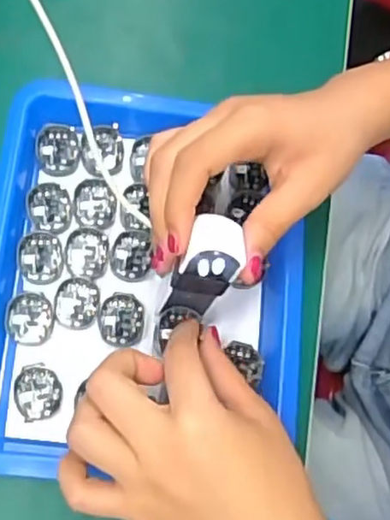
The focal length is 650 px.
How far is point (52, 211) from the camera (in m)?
0.368
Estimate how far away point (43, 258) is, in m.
0.359
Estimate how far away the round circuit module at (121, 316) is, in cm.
35.8
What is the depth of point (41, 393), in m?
0.341
